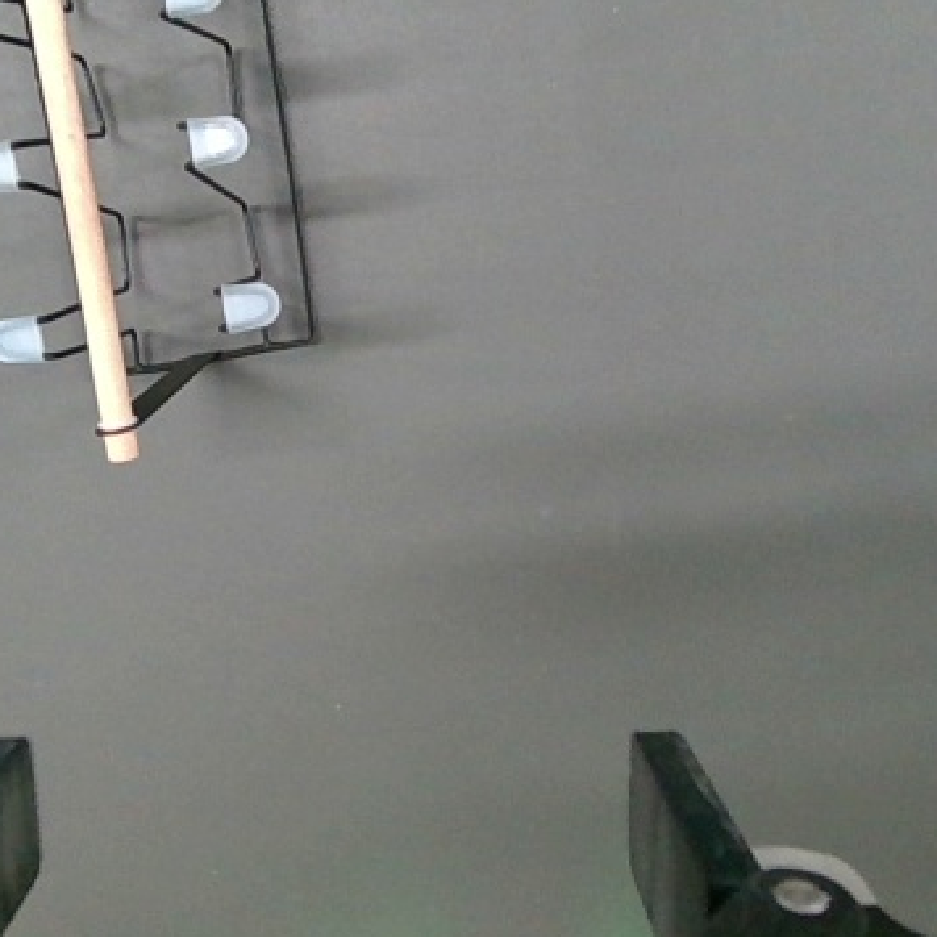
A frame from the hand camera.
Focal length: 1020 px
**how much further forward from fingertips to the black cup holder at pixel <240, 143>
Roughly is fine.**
Approx. 14 inches.

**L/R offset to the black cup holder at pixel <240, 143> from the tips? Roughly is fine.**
Left 3 inches.

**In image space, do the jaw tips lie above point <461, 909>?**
Yes.

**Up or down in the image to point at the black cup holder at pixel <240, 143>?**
Up.

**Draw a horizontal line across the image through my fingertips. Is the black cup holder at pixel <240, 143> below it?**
No.

